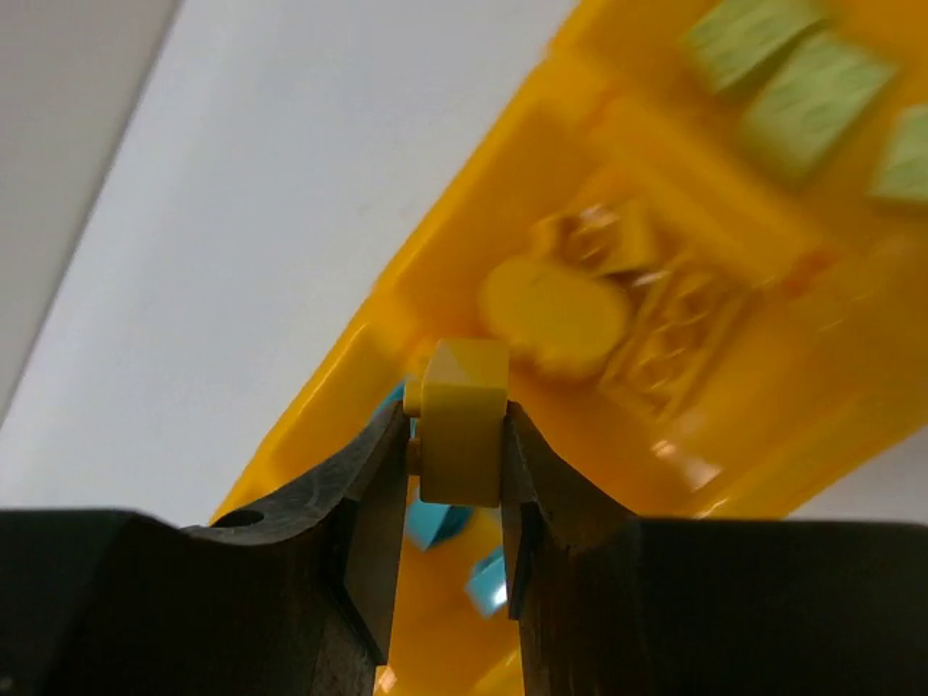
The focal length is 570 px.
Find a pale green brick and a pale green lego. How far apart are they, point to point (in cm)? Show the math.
Pale green brick: pixel (901, 181), depth ≈ 19.5 cm
Pale green lego: pixel (822, 90), depth ≈ 20.8 cm
Offset in the image plane ≈ 4.2 cm
Depth offset = 20.8 − 19.5 = 1.3 cm
Distance = √(offset in the image plane² + depth offset²) = √(4.2² + 1.3²) = 4.4 cm
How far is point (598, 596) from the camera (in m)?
0.040
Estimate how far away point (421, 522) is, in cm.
29.7
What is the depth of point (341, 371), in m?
0.274
